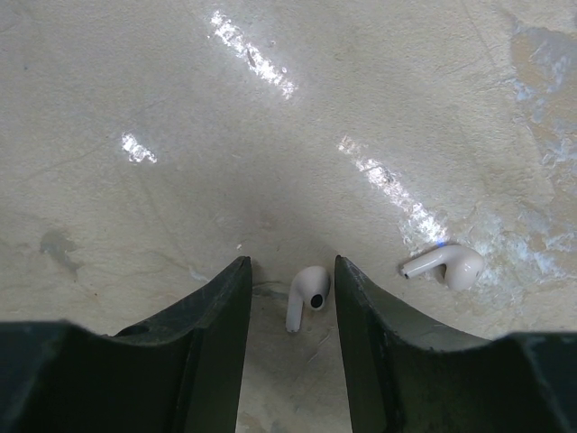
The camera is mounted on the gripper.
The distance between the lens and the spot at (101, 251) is 15.6 cm.
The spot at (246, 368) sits 16.0 cm from the camera.
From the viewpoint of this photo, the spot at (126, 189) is 15.2 cm away.
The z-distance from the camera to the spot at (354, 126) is 14.6 cm.
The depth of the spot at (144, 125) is 14.9 cm.
